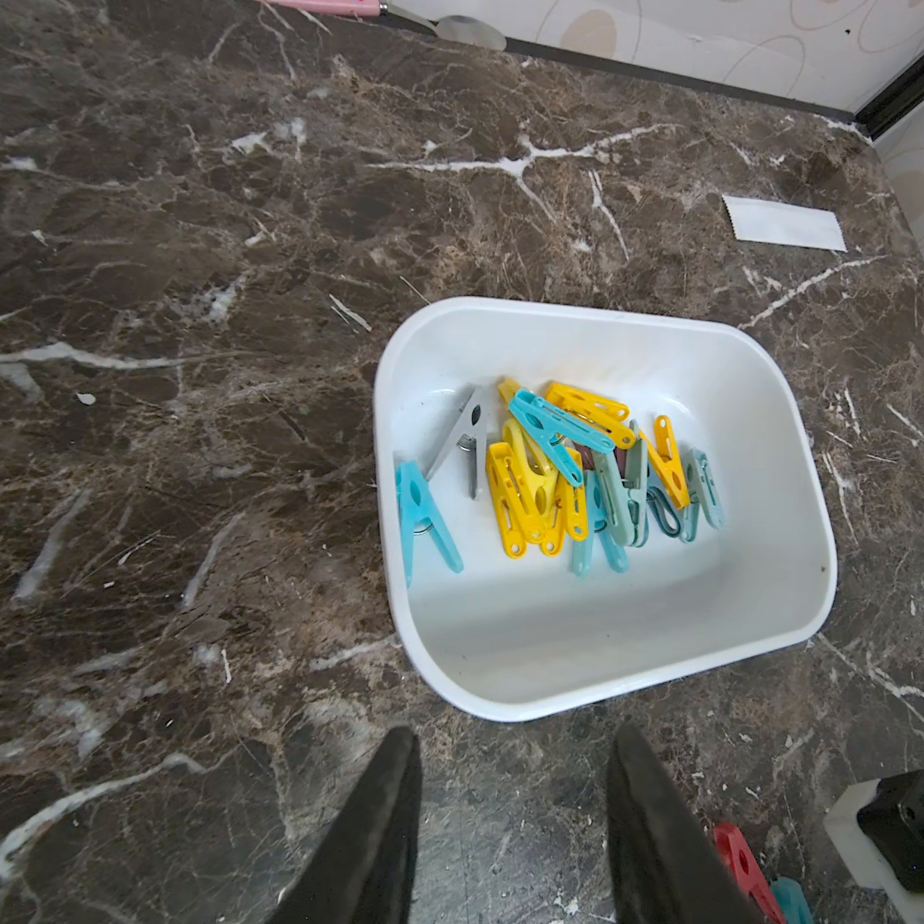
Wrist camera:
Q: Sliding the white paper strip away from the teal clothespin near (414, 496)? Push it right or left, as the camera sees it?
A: Right.
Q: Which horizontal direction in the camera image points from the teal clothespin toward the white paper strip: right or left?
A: Right.
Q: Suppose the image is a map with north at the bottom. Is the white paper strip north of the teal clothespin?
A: No.
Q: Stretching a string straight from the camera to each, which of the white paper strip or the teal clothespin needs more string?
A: The white paper strip.
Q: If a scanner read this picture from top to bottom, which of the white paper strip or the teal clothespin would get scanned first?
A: The white paper strip.
